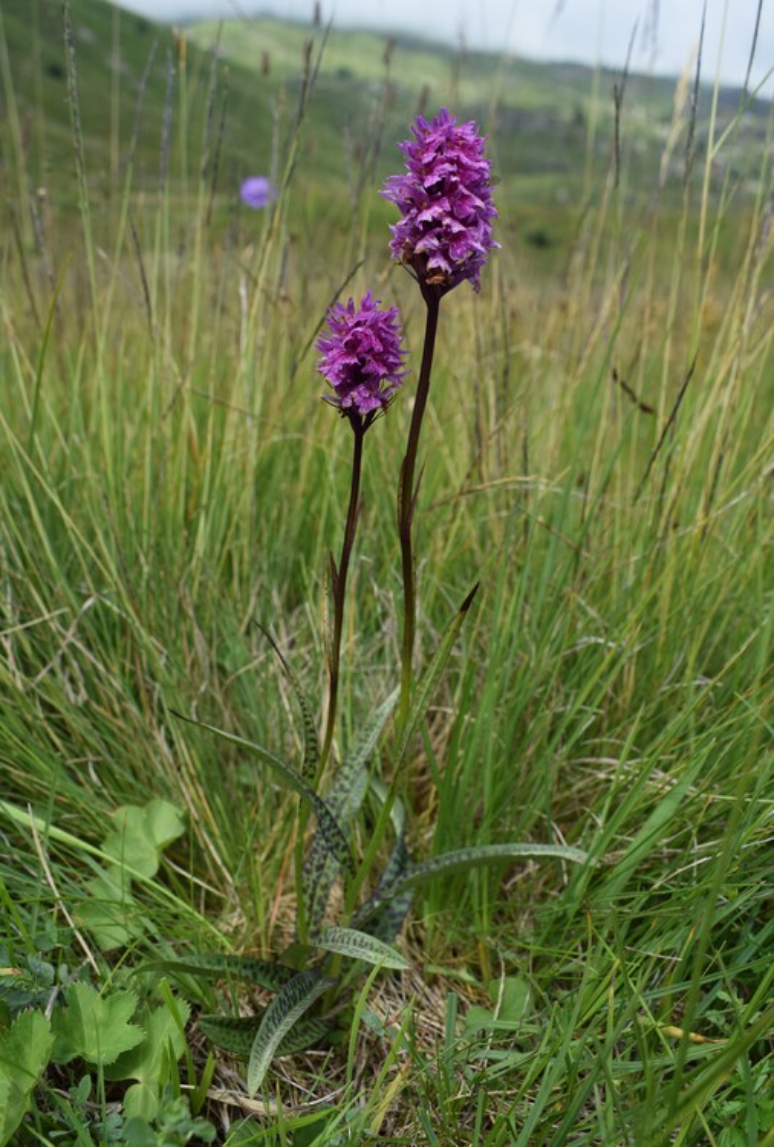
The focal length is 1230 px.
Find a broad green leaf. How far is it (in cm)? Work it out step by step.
Pixel: (343, 809)
Edges: (309, 929), (395, 690)
Size in pixels = √((395 - 309)² + (929 - 690)²) = 254 px
True size ≈ 8.5 cm
Depth = focal length · true size / size in pixels = 1230 · 8.5 / 254 = 41.2 cm
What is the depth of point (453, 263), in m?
0.313
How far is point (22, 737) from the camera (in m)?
0.473
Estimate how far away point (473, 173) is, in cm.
31.0
